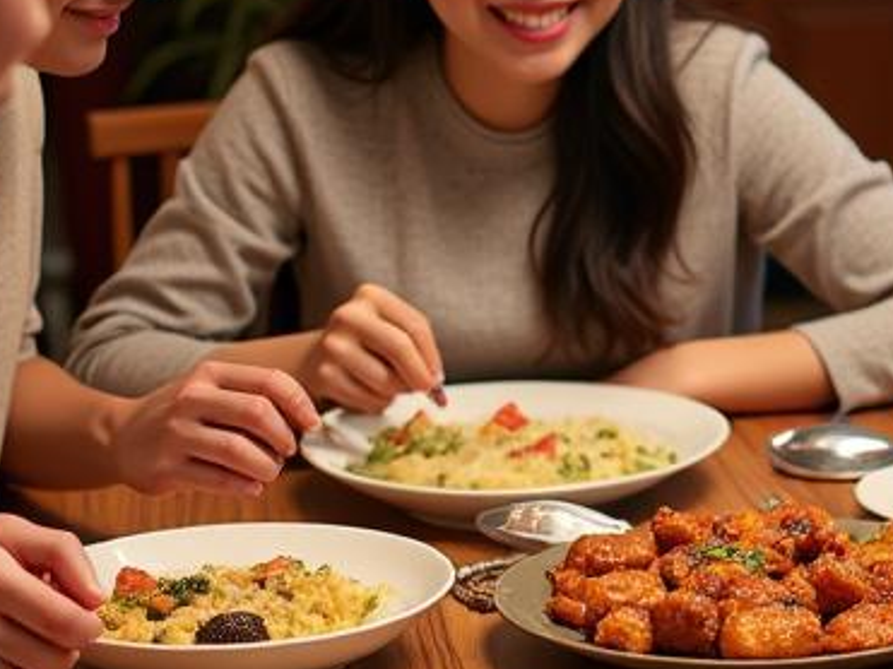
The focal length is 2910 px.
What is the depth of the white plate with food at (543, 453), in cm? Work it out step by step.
Opposite edges: (316, 474), (728, 421)
True size parallel to the image plane ≈ 33.4 cm
Apparent size = √((728 − 316)² + (474 − 421)²) = 415 px
Distance from the camera = focal length × true size / apparent size = 2910 × 33.4 / 415 = 234.2 cm
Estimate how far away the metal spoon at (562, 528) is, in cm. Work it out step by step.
Opposite edges: (481, 533), (615, 516)
True size parallel to the image plane ≈ 9.9 cm
Apparent size = √((615 − 481)² + (533 − 516)²) = 135 px
Distance from the camera = focal length × true size / apparent size = 2910 × 9.9 / 135 = 213.4 cm
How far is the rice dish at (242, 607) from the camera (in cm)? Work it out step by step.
Opposite edges: (100, 612), (382, 591)
True size parallel to the image plane ≈ 18.2 cm
Apparent size = √((382 − 100)² + (612 − 591)²) = 283 px
Distance from the camera = focal length × true size / apparent size = 2910 × 18.2 / 283 = 187.1 cm
